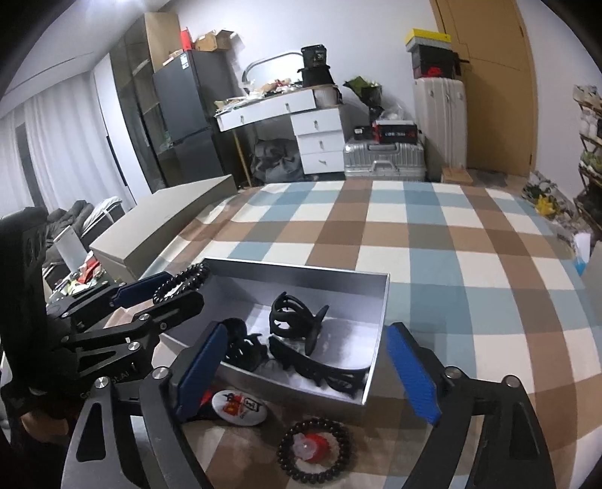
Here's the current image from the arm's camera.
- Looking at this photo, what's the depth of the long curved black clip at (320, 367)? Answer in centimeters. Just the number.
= 16.5
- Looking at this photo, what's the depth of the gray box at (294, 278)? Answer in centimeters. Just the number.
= 19.7
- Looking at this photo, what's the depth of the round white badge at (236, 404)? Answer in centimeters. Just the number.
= 14.3
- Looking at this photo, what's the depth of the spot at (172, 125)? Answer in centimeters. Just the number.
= 154.0
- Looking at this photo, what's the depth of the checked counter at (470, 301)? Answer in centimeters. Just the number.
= 19.4
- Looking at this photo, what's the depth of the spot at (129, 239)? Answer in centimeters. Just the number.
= 39.8
